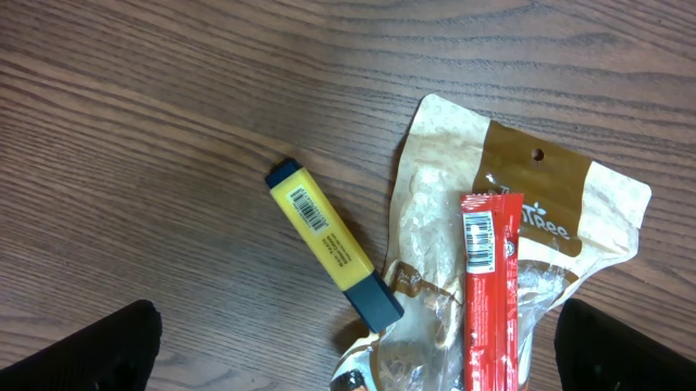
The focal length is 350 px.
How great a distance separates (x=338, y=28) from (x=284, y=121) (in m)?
0.062

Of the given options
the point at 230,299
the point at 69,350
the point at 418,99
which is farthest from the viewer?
the point at 230,299

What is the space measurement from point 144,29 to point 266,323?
196 mm

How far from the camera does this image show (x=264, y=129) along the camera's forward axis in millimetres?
214

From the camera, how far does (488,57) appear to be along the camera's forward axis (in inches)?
8.20

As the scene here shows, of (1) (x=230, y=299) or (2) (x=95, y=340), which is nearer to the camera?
(2) (x=95, y=340)

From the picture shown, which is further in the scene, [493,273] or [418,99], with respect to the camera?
[418,99]

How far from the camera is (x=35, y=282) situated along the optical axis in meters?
0.230

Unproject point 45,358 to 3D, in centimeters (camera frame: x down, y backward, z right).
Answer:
(2.9, -6.1, -5.3)

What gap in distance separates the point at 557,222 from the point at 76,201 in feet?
0.959

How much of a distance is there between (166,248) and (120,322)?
16.4 centimetres

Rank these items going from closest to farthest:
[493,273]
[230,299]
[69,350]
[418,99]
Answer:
[69,350] → [493,273] → [418,99] → [230,299]

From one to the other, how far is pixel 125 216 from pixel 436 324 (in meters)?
0.204

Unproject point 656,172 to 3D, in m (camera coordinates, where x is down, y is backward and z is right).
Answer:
(-0.016, -0.224, 0.197)

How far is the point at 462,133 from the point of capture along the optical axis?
212mm

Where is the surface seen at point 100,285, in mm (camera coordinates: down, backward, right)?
(59, -231, -164)

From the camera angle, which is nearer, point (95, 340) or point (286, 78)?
point (95, 340)

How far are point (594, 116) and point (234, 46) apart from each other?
222 mm

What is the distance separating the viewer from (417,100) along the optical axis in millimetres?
212

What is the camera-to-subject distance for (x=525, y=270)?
20.1 cm

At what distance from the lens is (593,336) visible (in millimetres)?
78

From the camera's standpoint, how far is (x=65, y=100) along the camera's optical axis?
20.7 centimetres

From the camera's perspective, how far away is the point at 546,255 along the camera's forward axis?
19.8 centimetres
